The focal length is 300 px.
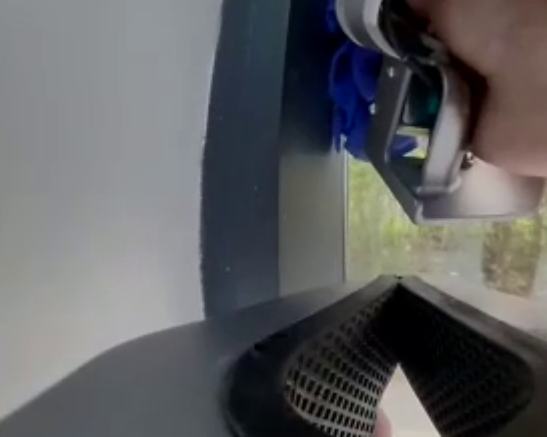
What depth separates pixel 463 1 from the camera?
71mm

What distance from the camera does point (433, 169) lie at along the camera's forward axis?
107 millimetres

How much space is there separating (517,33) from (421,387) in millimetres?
116

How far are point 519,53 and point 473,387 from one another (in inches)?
3.84

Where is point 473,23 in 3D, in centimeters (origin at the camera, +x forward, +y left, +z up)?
(7.1, -6.4, 6.5)

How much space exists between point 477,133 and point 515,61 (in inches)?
1.25

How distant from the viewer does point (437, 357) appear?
0.229 feet

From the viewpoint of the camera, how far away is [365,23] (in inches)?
3.71

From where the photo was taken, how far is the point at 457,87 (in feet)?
0.285

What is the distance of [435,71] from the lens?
9.1 cm

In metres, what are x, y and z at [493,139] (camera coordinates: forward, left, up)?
(0.085, -0.077, 0.025)

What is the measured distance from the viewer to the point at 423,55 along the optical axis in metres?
0.091

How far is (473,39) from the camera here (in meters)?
0.074

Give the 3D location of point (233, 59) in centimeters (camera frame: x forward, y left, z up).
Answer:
(14.8, 2.5, 8.0)

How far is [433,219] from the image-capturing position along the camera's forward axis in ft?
0.381
